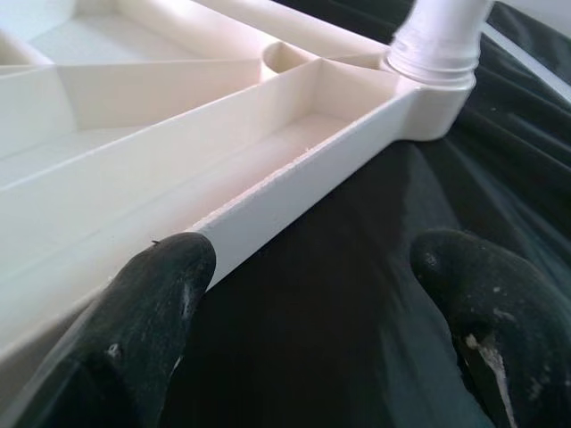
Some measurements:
Need the farther of pixel 296,144 and pixel 395,325 from the camera. -> pixel 296,144
Estimate the distance between the camera and pixel 312,236. I need it in inches. -> approx. 6.5 inches
how far apart pixel 312,236 and the corner socket at 437,53
I need it in inches. -> approx. 5.2 inches
What's the distance to the corner socket at 437,53 from the camera position, in inches? -> approx. 8.1 inches
Find out if pixel 80,162 is farther than 9 inches from the camera
Reply YES or NO. -> NO
